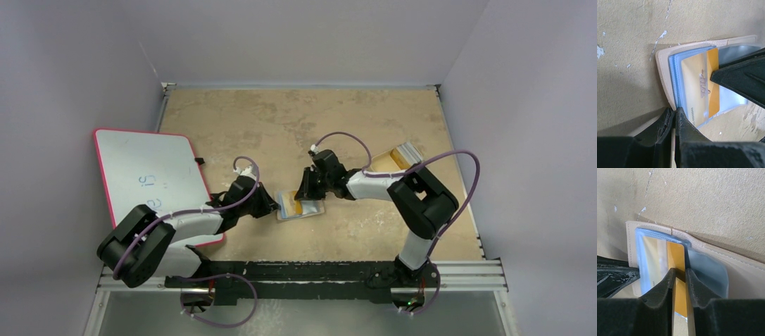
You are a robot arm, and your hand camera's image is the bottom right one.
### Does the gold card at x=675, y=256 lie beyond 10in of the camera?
no

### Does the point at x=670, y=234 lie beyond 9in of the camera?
no

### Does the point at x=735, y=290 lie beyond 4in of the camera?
yes

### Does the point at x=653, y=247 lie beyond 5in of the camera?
yes

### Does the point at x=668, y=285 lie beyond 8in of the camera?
no

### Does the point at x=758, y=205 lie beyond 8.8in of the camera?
no

